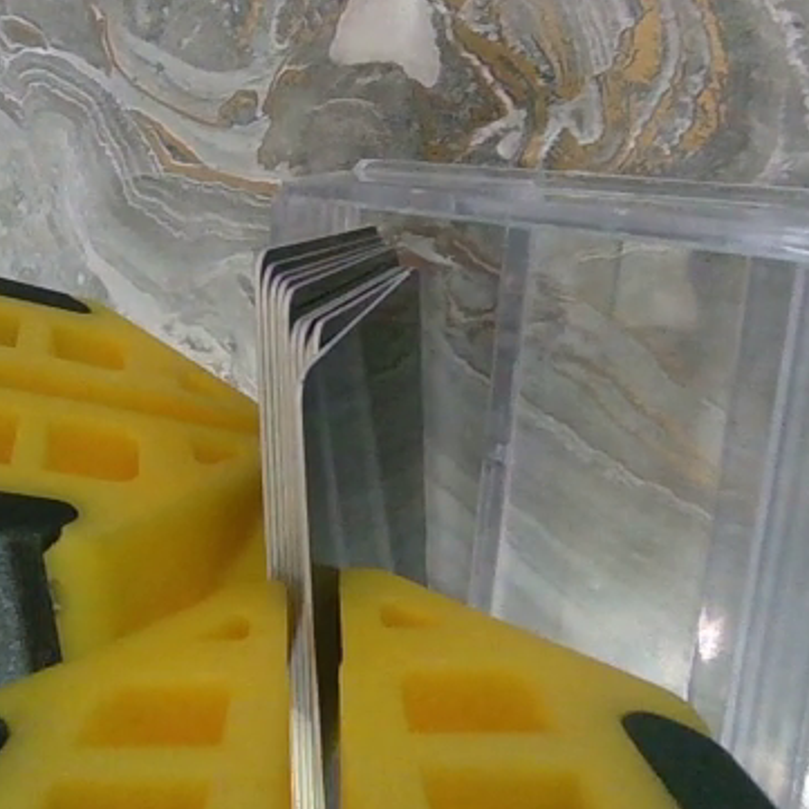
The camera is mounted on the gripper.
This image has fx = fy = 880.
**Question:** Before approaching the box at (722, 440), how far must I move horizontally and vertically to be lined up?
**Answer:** Shift 5.7 cm to the right and 0.1 cm up.

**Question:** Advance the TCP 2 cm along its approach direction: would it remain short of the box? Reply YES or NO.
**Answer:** YES

